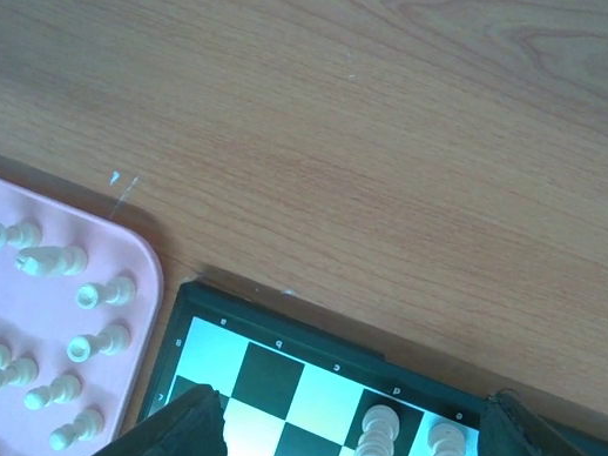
Along the direction of approach, how far does the pink tray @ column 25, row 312 lie ahead of the tips?
a) 0.154 meters b) 0.084 meters c) 0.046 meters d) 0.025 meters
=> a) 0.154 meters
do i go right to grab the pink tray?
a) No b) Yes
=> a) No
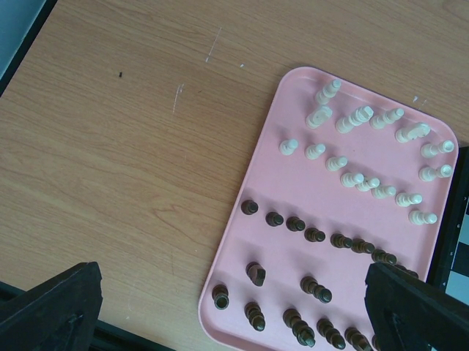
Along the direction of approach, how far does the pink tray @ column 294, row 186 lie ahead of the tips?
a) 0.100 meters b) 0.435 meters c) 0.208 meters
=> c) 0.208 meters
do i go right to grab the pink tray?
a) Yes b) No
=> a) Yes
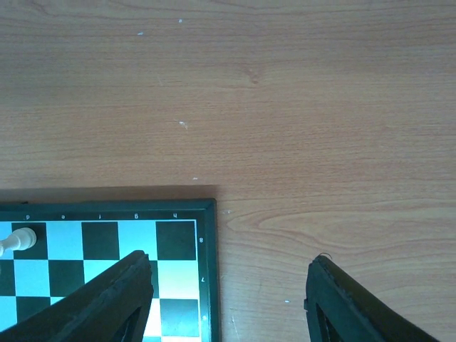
Along the direction of approach, how far does the board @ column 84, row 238 lie ahead of the tips?
a) 0.107 meters b) 0.071 meters c) 0.245 meters d) 0.162 meters
=> a) 0.107 meters
do i go right to grab the board?
a) No b) Yes
=> a) No
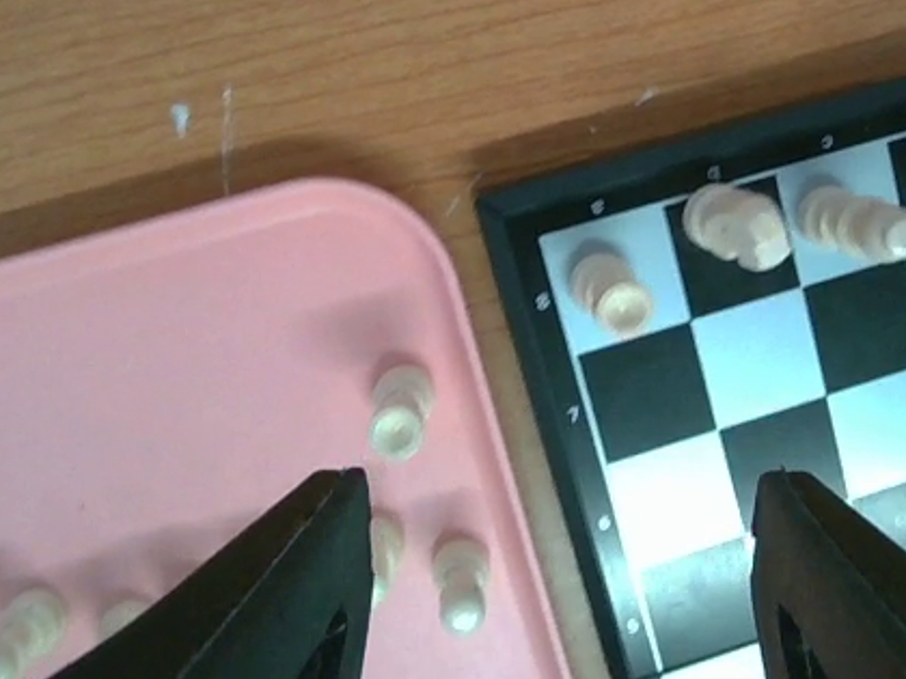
Along the direction of approach, how far does the pink tray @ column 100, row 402 lie ahead of the tips?
a) 0.187 meters b) 0.106 meters
=> b) 0.106 meters
do i go right to grab the pink tray?
a) Yes b) No
=> b) No
